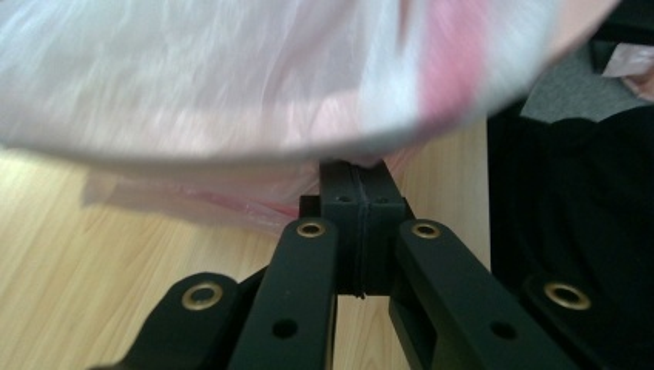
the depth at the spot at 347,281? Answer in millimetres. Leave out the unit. 92
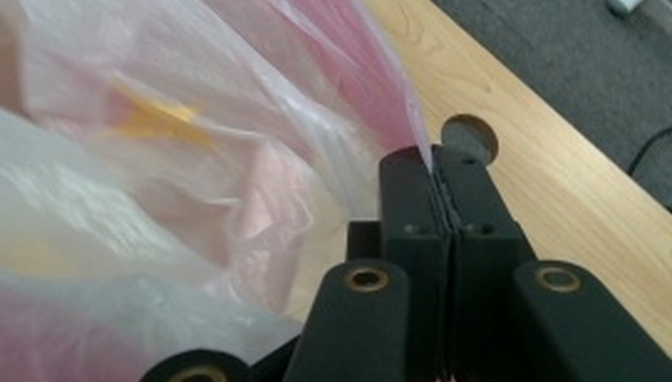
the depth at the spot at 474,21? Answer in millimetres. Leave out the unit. 1291
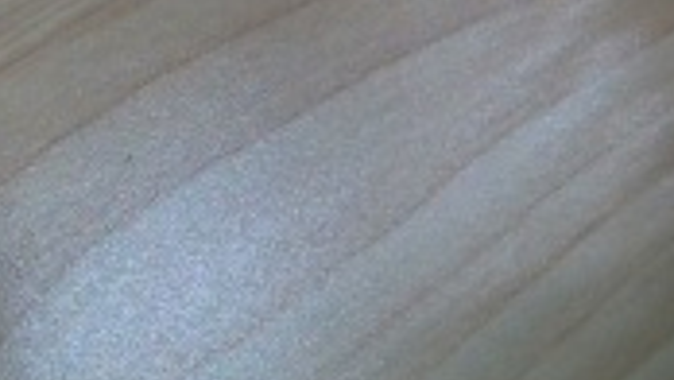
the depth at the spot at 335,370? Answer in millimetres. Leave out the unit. 103
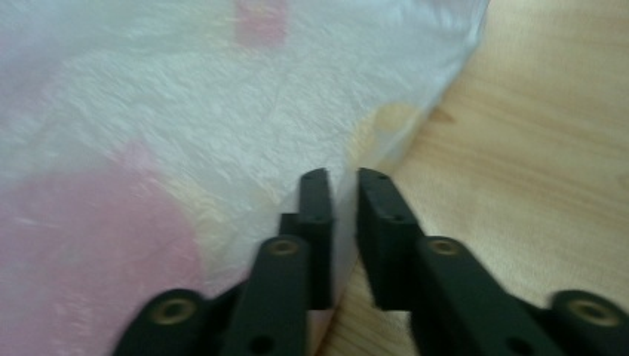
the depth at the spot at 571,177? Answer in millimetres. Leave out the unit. 116
